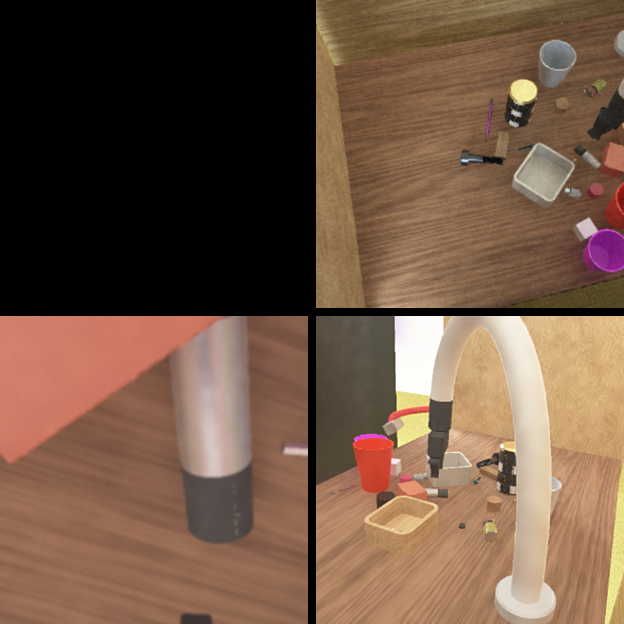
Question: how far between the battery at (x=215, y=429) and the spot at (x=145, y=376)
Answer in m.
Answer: About 0.029 m.

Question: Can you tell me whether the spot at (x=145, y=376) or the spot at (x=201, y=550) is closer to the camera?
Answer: The spot at (x=145, y=376).

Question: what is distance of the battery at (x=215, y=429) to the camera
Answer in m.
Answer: About 0.160 m.

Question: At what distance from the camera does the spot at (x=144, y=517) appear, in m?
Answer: About 0.200 m.

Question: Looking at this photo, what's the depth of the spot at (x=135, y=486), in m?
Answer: About 0.193 m.

